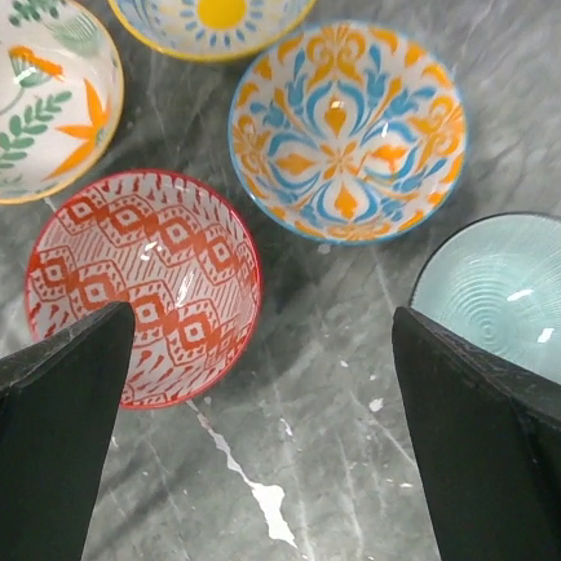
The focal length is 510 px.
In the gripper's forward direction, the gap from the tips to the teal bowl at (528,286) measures 8.5 cm.
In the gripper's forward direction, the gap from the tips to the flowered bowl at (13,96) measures 19.3 cm.
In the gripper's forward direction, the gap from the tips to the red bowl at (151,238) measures 11.3 cm.
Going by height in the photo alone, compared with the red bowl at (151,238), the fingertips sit lower.
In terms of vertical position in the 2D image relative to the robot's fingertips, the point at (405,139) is further up.
